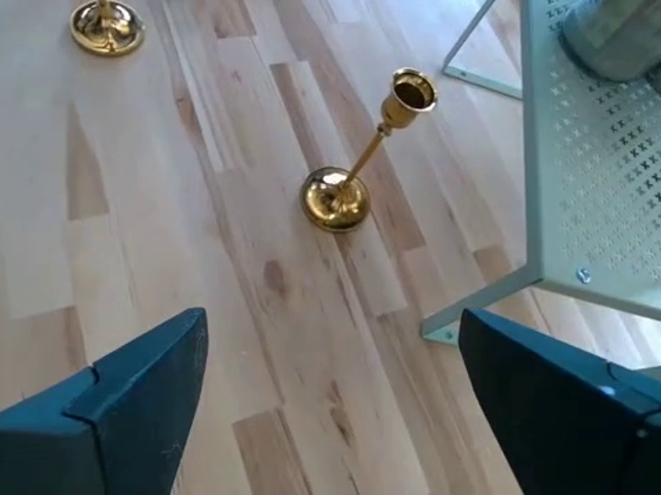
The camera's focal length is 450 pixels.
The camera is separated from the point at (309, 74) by 47.3 centimetres.
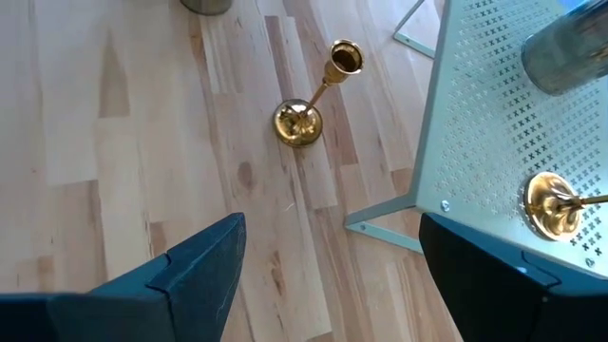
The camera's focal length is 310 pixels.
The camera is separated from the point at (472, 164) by 28.6 centimetres.
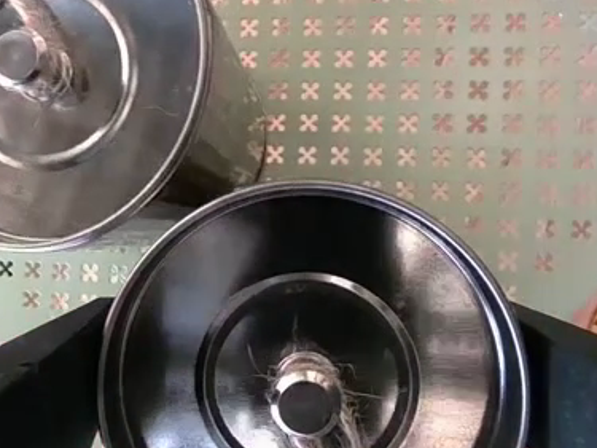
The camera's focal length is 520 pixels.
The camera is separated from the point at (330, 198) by 9.7 centimetres.
